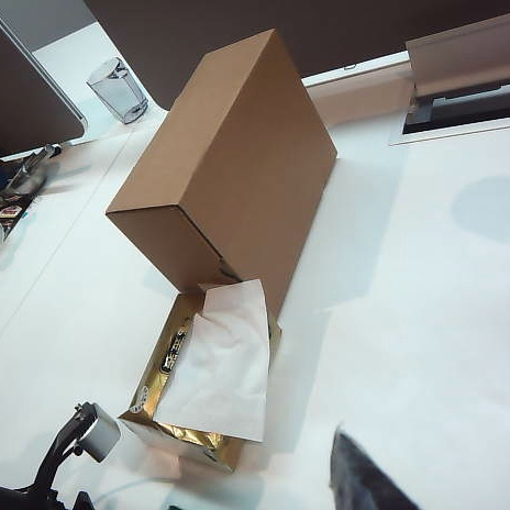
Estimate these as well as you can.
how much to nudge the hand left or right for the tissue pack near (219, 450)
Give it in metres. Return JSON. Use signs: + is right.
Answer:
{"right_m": 0.031}
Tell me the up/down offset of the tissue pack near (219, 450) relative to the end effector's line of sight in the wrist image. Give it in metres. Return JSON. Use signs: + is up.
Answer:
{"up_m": -0.254}
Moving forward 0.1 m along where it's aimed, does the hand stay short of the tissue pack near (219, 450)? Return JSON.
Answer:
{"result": true}
